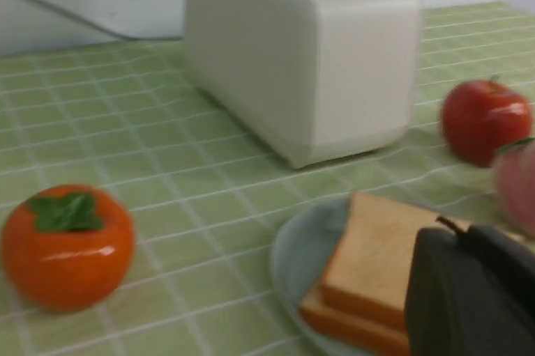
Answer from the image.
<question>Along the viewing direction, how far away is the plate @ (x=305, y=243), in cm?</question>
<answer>The camera is 44.7 cm from the plate @ (x=305, y=243).</answer>
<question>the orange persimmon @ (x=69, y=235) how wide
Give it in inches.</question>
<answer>roughly 3.1 in</answer>
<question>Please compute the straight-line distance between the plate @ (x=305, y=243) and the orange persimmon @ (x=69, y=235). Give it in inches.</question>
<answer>Estimated: 6.8 in.</answer>
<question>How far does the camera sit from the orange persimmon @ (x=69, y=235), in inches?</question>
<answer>Roughly 14.1 in.</answer>
